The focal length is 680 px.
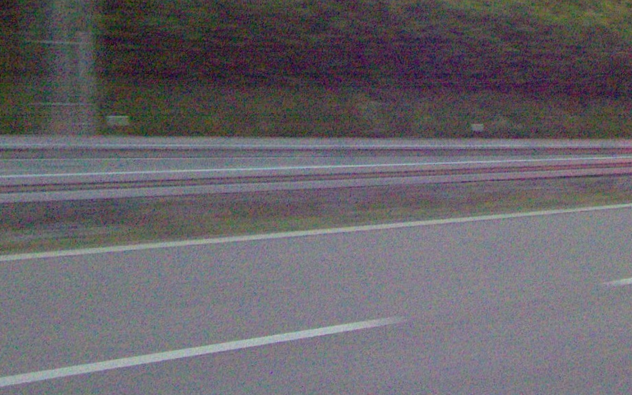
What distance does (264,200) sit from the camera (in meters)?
10.9

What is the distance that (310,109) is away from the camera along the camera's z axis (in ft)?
77.6

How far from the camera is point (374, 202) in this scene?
11176 millimetres

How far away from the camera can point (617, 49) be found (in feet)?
97.8

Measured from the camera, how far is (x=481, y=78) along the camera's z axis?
90.4 feet

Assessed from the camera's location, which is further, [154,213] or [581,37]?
[581,37]

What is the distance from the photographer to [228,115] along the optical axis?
73.7 feet

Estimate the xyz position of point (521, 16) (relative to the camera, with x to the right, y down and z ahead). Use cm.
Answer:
(867, -736, 2735)

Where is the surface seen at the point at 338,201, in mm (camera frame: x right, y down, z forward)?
(373, 58, 11051)

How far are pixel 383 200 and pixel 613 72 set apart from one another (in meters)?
23.7

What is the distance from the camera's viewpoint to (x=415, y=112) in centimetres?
2504

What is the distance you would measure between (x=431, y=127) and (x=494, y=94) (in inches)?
178

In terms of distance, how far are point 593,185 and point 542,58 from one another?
16813 millimetres

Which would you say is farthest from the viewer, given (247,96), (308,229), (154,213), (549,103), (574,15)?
(574,15)

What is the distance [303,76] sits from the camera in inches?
986

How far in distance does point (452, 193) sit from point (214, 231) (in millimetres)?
3773

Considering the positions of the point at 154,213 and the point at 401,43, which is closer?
the point at 154,213

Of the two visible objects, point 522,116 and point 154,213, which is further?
point 522,116

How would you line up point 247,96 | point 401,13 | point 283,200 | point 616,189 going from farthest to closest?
point 401,13 → point 247,96 → point 616,189 → point 283,200

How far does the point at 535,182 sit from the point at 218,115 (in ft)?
40.0

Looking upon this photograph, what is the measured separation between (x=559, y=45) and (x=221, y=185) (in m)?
23.5

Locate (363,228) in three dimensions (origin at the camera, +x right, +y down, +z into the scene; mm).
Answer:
(650, 397, 9174)

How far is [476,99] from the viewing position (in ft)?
88.0
